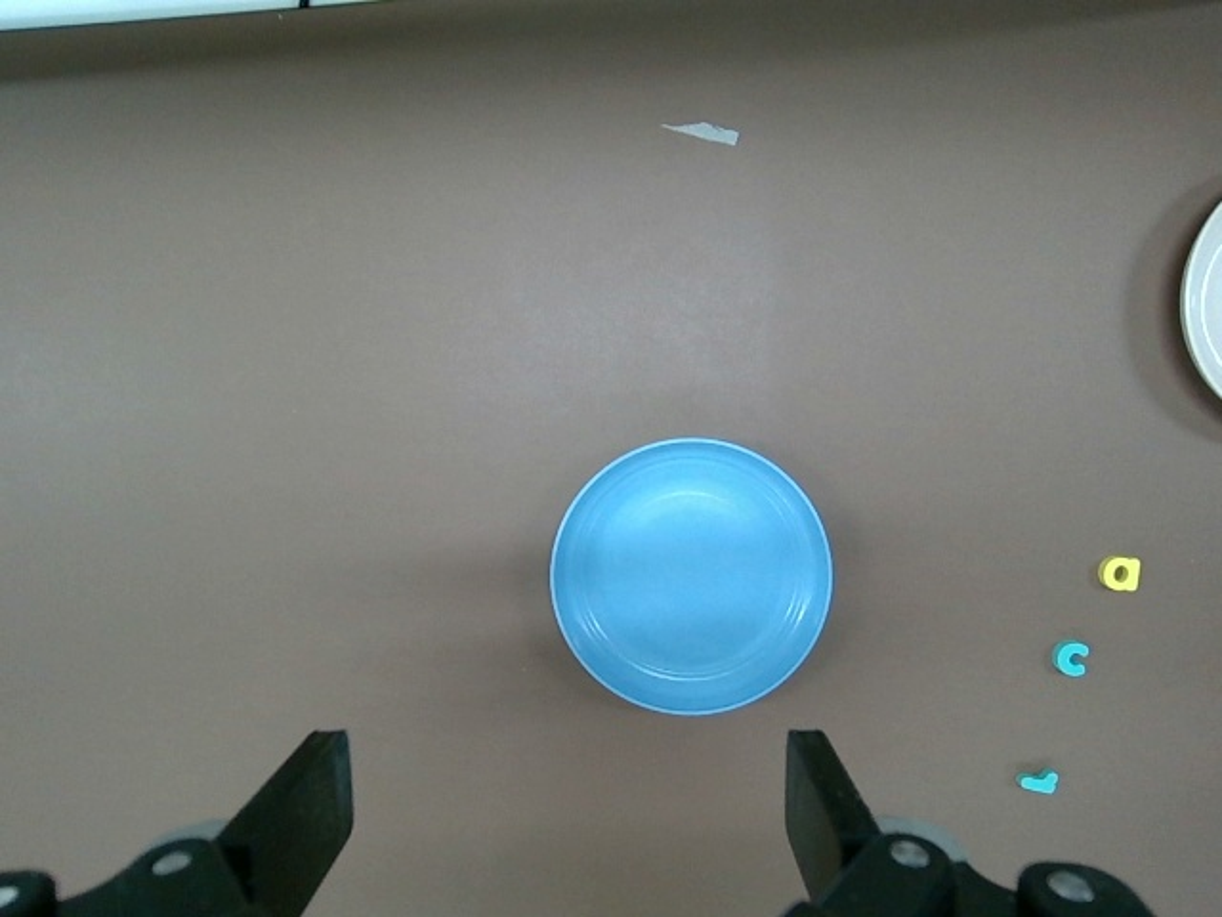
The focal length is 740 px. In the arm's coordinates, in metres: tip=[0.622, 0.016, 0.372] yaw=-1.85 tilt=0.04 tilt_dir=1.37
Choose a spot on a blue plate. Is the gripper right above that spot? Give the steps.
Blue plate: at (692, 574)
Spot straight below the gripper: (626, 505)
Gap right in the picture ~ 0.048 m
Gap up in the picture ~ -0.051 m
Picture right, in the arm's axes = (cos(yaw), sin(yaw)) = (cos(-1.85), sin(-1.85)) = (-0.276, -0.961)
Picture up, in the arm's axes = (-sin(yaw), cos(yaw)) = (0.961, -0.276)
Move = gap right * picture right + gap up * picture up = 0.048 * (-0.276, -0.961) + (-0.051) * (0.961, -0.276) = (-0.062, -0.032) m
Goal = tip + move = (0.622, 0.016) + (-0.062, -0.032) = (0.560, -0.016) m
Distance to move = sqrt((-0.062)**2 + (-0.032)**2) = 0.070 m
Lined up (within 0.02 m)? 0.070 >= 0.02, so no
